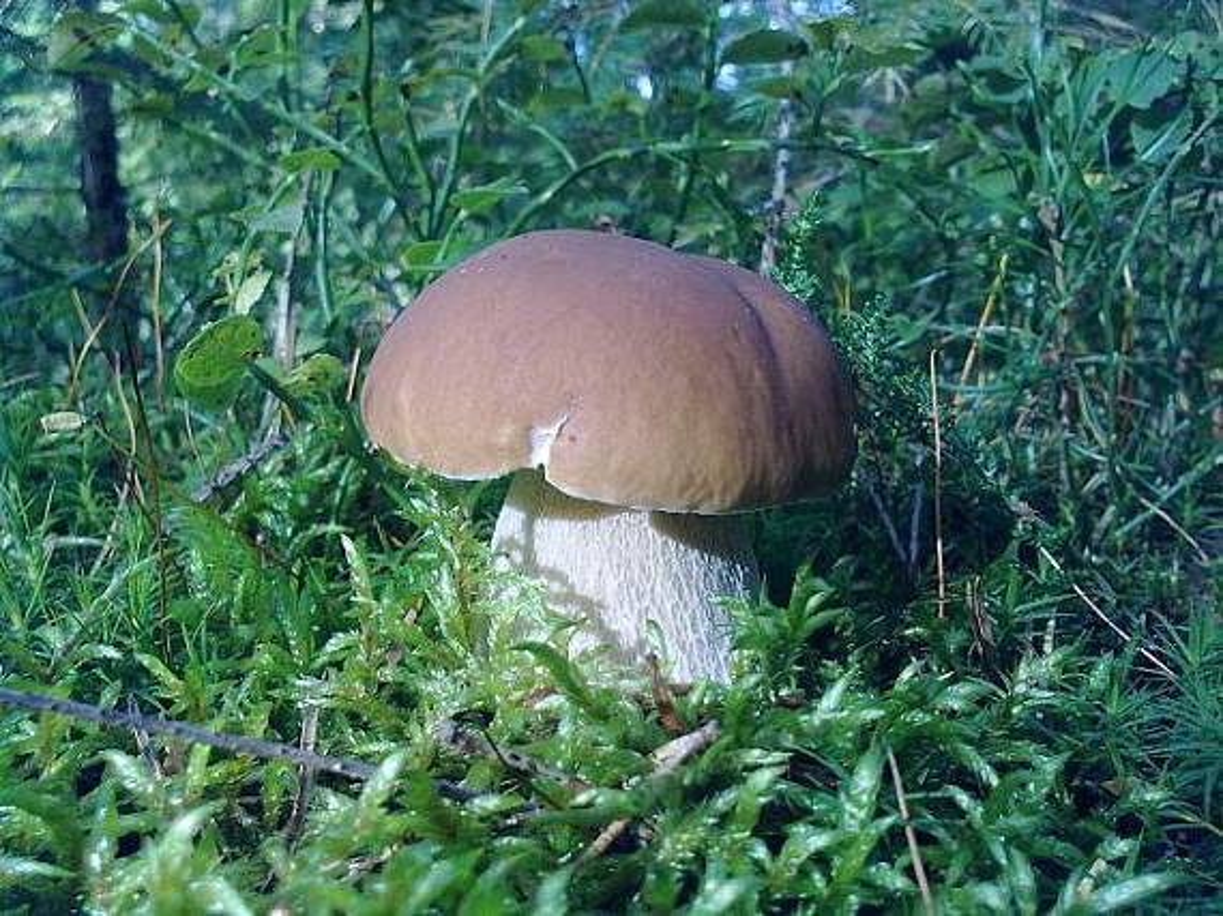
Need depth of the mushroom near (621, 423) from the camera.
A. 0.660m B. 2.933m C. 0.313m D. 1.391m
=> C. 0.313m
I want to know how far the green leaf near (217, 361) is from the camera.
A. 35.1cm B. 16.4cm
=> A. 35.1cm
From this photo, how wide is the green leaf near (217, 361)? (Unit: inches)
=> 0.6in
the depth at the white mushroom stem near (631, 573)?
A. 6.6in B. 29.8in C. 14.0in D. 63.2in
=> C. 14.0in
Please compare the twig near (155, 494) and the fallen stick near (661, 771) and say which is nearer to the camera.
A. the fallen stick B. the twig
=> A. the fallen stick
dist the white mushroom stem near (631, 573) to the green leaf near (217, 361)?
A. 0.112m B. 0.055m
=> A. 0.112m
